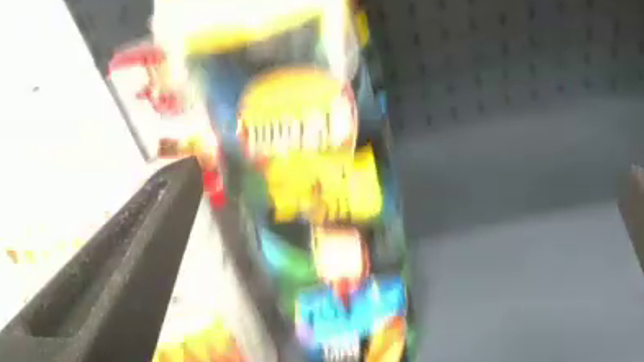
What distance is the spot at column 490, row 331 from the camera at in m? 0.290 metres
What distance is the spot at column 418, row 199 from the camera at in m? 0.405 metres
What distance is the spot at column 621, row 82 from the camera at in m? 0.468 metres
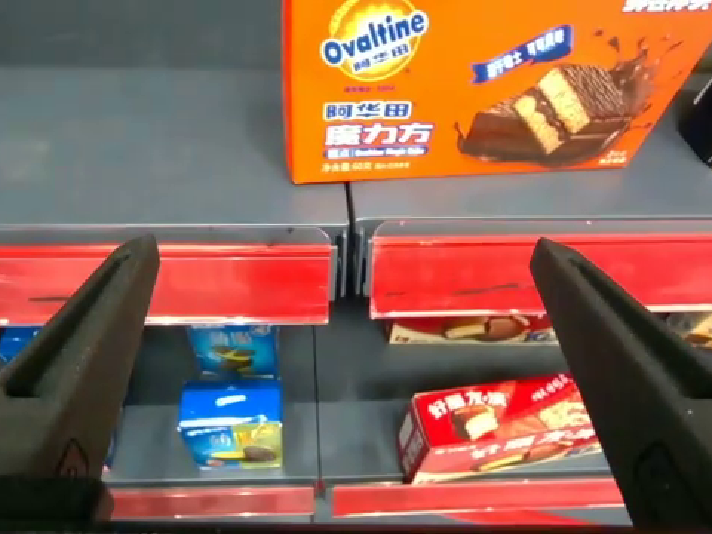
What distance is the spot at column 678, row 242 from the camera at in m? 0.237 metres
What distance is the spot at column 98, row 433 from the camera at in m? 0.083 metres
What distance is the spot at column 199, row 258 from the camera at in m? 0.213 metres
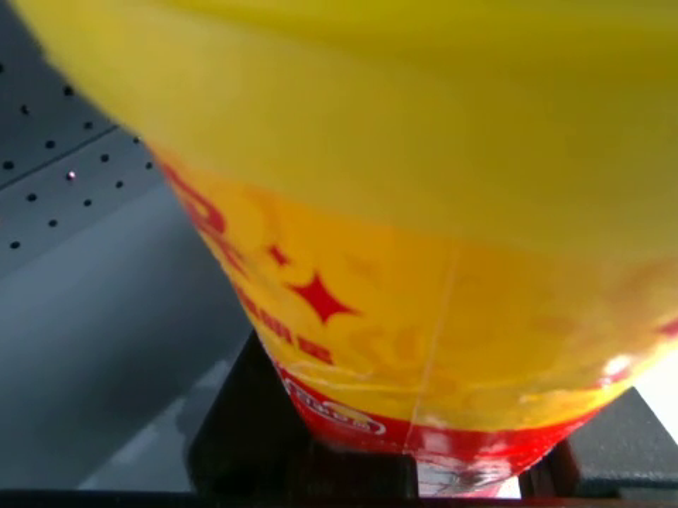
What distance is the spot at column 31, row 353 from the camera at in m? 0.274 metres
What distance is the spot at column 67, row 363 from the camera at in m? 0.271 metres
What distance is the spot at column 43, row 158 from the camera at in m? 0.287 metres
